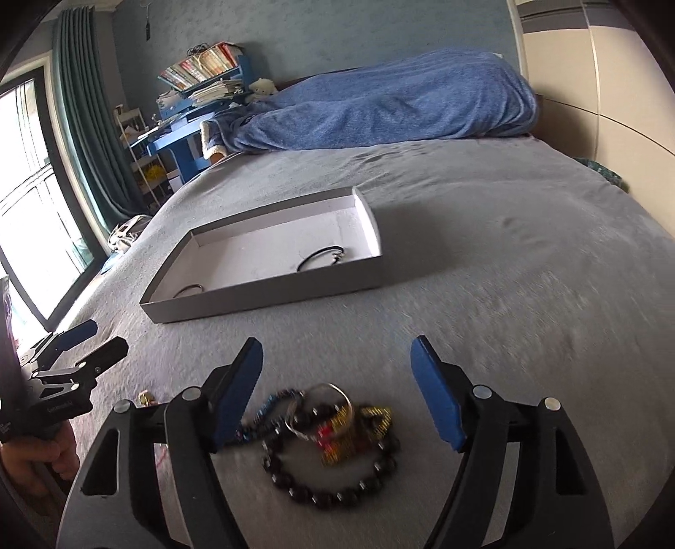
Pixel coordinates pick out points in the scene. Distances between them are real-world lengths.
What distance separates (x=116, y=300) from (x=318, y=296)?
0.386m

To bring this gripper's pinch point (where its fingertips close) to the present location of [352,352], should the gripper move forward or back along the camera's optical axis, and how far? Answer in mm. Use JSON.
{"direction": "forward", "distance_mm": 75}

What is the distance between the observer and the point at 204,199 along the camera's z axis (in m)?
0.643

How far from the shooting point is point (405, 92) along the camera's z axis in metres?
0.797

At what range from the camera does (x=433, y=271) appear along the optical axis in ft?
0.844

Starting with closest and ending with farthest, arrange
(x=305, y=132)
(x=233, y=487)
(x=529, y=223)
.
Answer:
1. (x=233, y=487)
2. (x=529, y=223)
3. (x=305, y=132)

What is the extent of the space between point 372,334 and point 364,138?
33.16 inches

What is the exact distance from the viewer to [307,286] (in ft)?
0.807

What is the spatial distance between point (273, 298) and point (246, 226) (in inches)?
7.91

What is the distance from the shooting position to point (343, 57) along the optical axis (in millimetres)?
1233

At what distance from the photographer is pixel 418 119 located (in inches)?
30.14

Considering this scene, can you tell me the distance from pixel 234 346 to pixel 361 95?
1.049 metres

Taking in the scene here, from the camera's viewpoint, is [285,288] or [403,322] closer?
[403,322]

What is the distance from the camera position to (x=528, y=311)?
188 mm

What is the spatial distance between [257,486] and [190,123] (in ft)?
5.656

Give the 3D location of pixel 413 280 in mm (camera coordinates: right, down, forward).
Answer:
(79, 3, 254)

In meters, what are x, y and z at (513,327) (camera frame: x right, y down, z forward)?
(0.154, 0.043, 0.182)

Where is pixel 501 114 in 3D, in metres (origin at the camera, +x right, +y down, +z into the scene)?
(0.569, -0.554, 0.615)

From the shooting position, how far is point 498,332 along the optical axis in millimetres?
183

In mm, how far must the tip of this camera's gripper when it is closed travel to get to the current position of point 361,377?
70

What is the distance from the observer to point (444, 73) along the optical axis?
2.309 ft

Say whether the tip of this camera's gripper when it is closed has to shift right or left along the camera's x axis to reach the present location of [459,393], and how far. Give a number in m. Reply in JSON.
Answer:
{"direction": "right", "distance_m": 0.040}

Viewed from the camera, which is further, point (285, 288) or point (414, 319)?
point (285, 288)

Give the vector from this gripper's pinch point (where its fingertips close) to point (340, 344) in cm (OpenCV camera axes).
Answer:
(0.4, 2.0, 8.3)

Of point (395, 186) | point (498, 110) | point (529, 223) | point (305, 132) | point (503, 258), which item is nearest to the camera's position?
point (503, 258)

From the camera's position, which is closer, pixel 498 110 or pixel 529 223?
pixel 529 223

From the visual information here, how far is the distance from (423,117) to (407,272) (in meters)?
0.789
